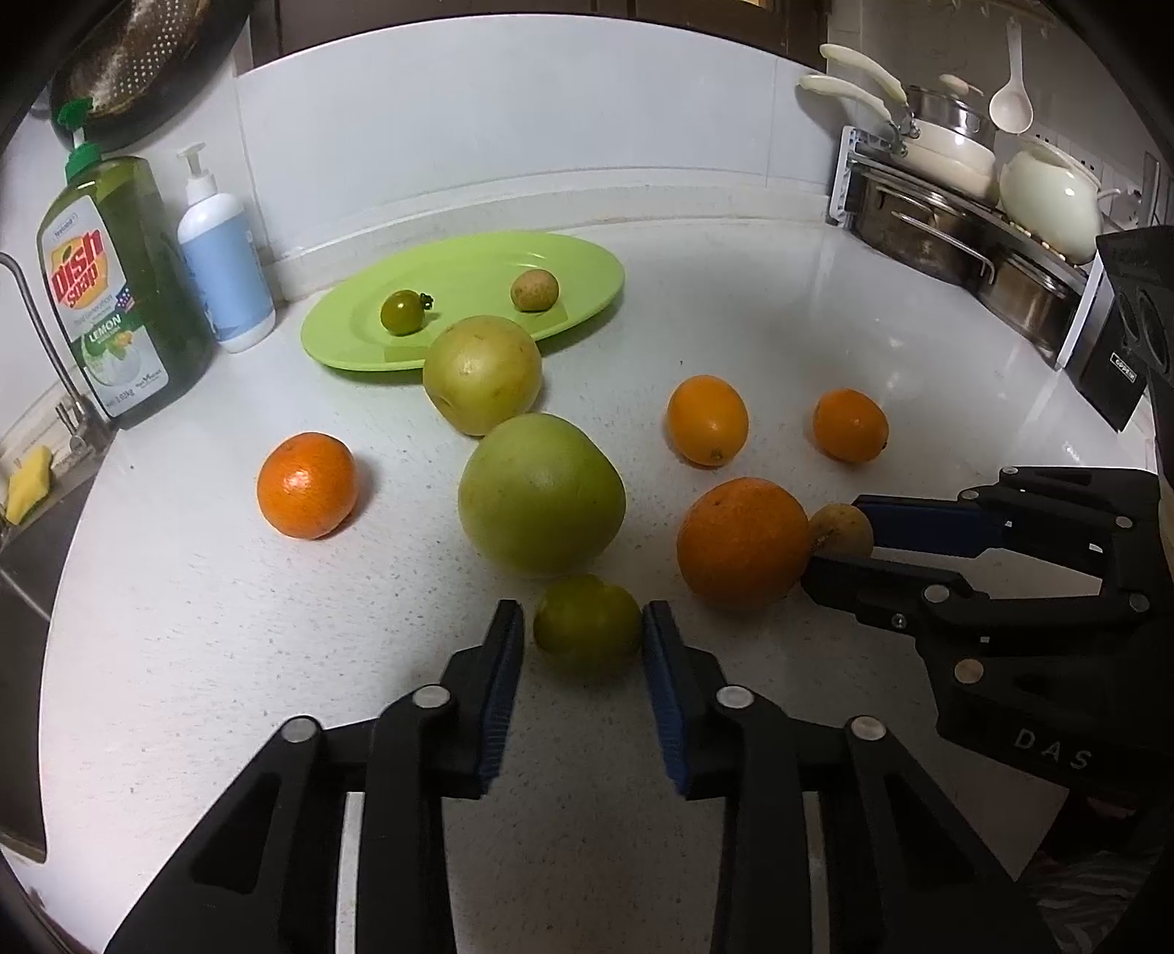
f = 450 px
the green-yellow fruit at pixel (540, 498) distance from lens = 5 inches
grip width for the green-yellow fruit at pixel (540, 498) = 2 inches
